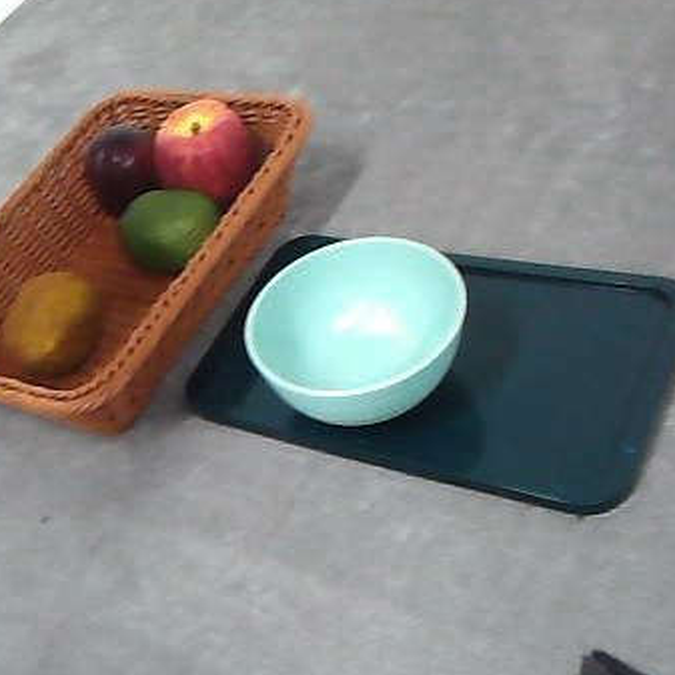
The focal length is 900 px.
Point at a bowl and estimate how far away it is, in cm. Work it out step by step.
Location: (353, 333)
Edges: (279, 393), (447, 258)
Apparent size = √((447 - 279)² + (393 - 258)²) = 216 px
Actual size ≈ 12.2 cm
Distance from the camera = focal length × actual size / apparent size = 900 × 12.2 / 216 = 50.8 cm
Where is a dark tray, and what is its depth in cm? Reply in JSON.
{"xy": [543, 409], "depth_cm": 48.7}
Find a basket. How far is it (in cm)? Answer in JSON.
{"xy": [51, 227], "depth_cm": 65.9}
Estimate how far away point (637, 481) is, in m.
0.45
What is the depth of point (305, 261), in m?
0.52
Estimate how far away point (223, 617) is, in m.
0.47
